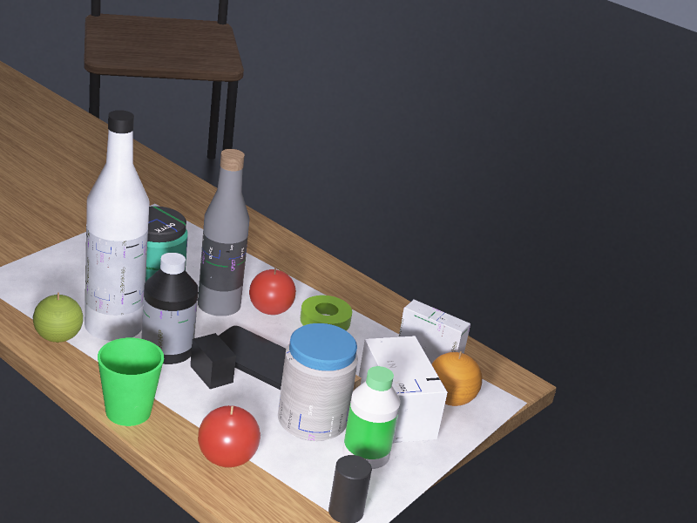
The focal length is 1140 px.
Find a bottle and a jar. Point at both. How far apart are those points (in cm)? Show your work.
Bottle: at (171, 309), depth ≈ 140.7 cm
Jar: at (317, 382), depth ≈ 130.6 cm
Difference across the image ≈ 20.0 cm
Depth difference = 140.7 - 130.6 = 10.1 cm
Distance = √(difference across the image² + depth difference²) = √(20.0² + 10.1²) = 22.4 cm
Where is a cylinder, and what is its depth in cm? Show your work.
Pixel: (349, 489)
Edges: (332, 486), (367, 492)
Apparent size = √((367 - 332)² + (492 - 486)²) = 36 px
Real size ≈ 3.8 cm
Distance from the camera = focal length · real size / apparent size = 1140 · 3.8 / 36 = 120.3 cm
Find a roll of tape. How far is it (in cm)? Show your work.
Pixel: (326, 307)
Edges: (301, 309), (351, 314)
Apparent size = √((351 - 301)² + (314 - 309)²) = 50 px
Real size ≈ 6.8 cm
Distance from the camera = focal length · real size / apparent size = 1140 · 6.8 / 50 = 155.0 cm
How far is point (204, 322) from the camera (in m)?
1.54
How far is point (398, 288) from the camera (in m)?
3.20
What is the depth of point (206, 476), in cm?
128.2
